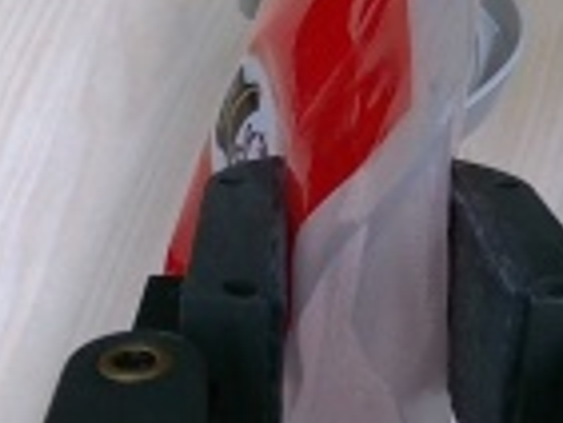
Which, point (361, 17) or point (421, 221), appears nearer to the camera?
point (421, 221)

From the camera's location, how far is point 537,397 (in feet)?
0.27

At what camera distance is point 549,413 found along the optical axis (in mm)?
84

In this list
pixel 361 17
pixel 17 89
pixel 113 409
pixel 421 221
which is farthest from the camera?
pixel 17 89

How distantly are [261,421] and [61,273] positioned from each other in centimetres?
29.0

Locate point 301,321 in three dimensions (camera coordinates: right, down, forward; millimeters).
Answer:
(2, 13, 103)

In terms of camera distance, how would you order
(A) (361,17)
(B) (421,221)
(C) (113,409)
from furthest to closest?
(A) (361,17) → (B) (421,221) → (C) (113,409)

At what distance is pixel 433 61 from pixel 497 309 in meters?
0.04

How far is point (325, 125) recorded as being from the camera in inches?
4.74

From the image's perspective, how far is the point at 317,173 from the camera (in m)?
0.12

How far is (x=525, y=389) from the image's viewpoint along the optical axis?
84 mm

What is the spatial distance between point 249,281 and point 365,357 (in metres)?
0.02

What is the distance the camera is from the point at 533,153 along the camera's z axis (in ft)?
1.25

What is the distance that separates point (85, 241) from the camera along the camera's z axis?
14.42 inches

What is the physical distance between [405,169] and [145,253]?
0.27 metres

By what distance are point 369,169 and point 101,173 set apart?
0.28 meters

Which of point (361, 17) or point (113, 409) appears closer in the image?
point (113, 409)

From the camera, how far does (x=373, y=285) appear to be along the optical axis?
0.10 meters

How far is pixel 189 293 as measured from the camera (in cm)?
8.5

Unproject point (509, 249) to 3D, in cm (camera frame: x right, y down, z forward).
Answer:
(2.4, 0.4, 9.0)

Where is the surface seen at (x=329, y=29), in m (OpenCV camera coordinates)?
(0.007, -0.028, 0.133)

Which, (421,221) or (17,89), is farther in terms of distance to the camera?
(17,89)

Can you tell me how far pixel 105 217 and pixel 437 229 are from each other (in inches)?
11.07
